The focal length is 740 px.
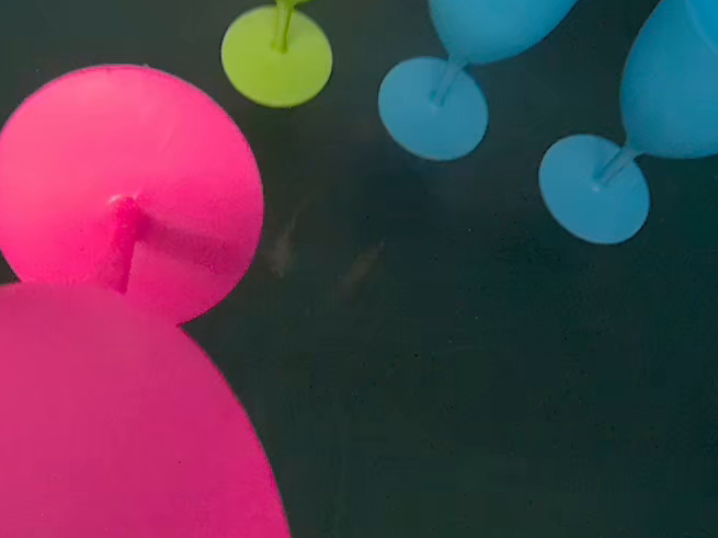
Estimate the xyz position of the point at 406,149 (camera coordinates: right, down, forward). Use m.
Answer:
(0.027, -0.074, 0.484)

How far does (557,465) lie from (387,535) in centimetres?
10.5

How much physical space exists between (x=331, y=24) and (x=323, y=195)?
124 mm

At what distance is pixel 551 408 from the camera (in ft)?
1.45

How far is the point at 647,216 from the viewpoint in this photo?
0.50 m

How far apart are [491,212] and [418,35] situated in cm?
13.2

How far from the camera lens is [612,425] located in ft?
1.46

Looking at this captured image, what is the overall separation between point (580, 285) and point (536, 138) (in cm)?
9.9

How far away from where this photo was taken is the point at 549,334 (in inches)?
18.01

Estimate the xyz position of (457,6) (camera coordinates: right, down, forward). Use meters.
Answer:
(0.047, -0.125, 0.377)

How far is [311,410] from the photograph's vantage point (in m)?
0.41

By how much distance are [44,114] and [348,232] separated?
1.039 feet

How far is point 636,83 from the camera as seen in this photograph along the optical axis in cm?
39.4

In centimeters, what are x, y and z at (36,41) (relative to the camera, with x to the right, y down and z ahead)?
(-21.0, -13.8, 45.5)

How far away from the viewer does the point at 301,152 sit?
0.47 meters

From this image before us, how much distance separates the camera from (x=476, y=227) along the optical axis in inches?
18.65

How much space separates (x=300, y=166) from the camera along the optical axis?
0.46 meters
